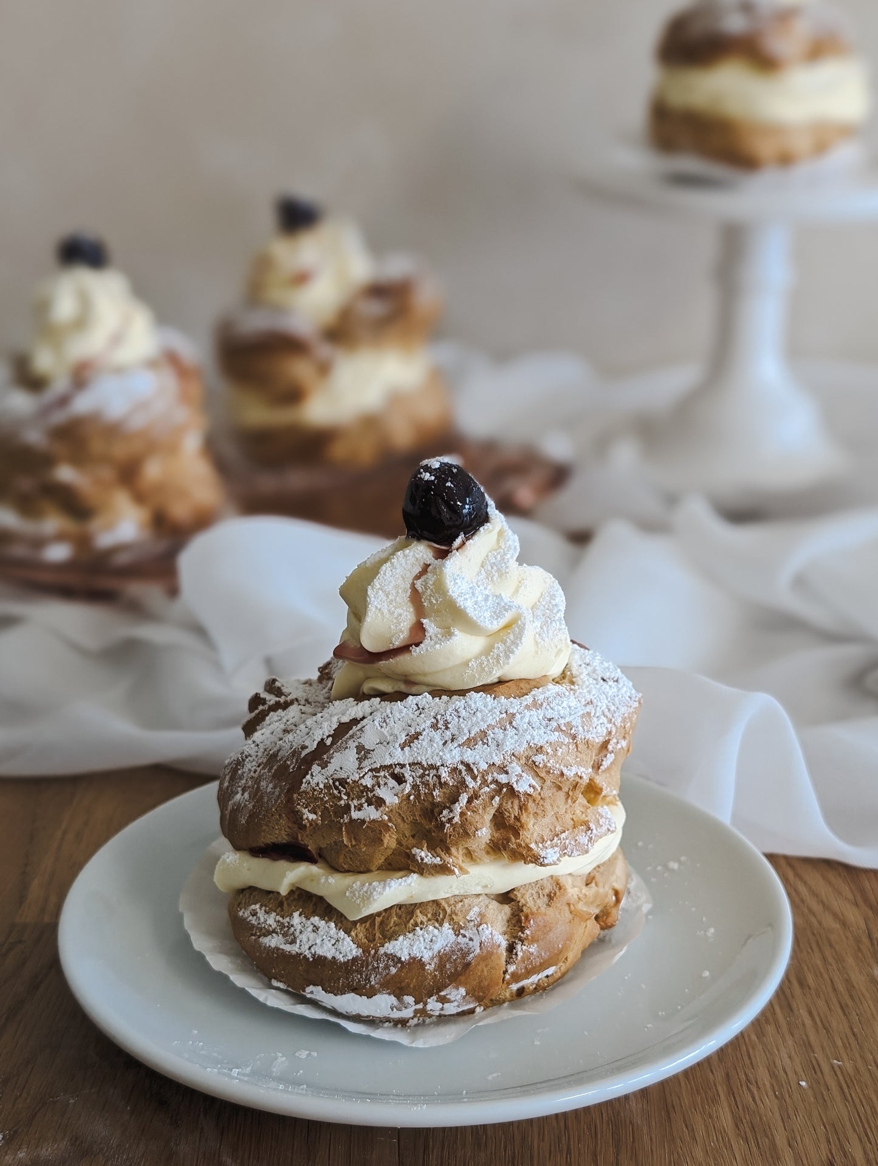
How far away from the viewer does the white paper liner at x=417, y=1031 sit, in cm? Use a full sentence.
The white paper liner at x=417, y=1031 is at a depth of 42.6 cm.
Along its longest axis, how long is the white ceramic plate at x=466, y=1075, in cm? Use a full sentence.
Lengthwise, the white ceramic plate at x=466, y=1075 comes in at around 15.4 cm.
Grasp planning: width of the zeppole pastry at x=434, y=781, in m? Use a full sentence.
The zeppole pastry at x=434, y=781 has a width of 0.086 m.
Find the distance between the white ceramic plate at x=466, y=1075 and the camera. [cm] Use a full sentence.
Seen from the camera, the white ceramic plate at x=466, y=1075 lies at a depth of 41.0 cm.
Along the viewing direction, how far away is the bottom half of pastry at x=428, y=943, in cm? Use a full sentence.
Looking through the camera, the bottom half of pastry at x=428, y=943 is about 42.5 cm away.
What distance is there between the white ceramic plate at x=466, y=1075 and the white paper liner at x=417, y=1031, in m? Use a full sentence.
The direct distance between the white ceramic plate at x=466, y=1075 and the white paper liner at x=417, y=1031 works out to 0.020 m.
